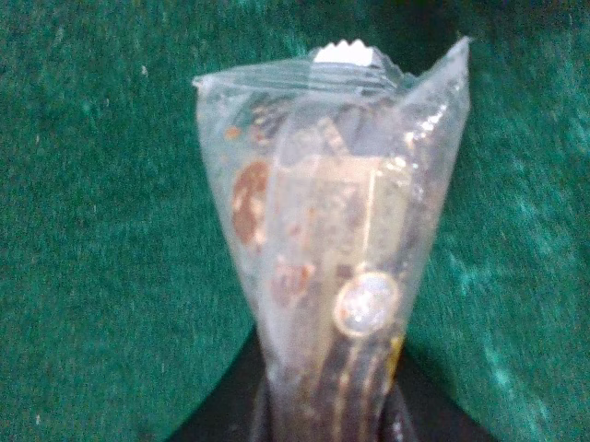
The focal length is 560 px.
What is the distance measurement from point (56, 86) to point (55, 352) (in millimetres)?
127

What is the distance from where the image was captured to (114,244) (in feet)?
0.83

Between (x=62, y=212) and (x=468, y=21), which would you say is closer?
(x=468, y=21)

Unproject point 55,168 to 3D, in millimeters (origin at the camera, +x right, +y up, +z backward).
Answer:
(-104, 22, -248)

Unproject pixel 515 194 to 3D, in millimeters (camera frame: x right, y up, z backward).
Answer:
(87, 9, -223)

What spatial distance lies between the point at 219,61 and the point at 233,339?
0.12 meters

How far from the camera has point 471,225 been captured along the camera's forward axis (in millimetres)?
228

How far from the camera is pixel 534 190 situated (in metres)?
0.22

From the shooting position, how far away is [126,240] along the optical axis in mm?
252

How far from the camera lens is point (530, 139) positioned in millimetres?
217

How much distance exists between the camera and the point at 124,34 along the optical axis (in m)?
0.23

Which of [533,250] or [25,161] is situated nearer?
[533,250]

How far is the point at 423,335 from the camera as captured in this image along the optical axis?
0.24m

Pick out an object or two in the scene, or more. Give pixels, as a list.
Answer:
- packet (331, 230)

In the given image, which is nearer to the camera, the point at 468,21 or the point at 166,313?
the point at 468,21

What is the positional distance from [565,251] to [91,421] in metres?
0.23

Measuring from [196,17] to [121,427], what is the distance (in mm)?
197

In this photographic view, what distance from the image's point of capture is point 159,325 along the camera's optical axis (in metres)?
0.26
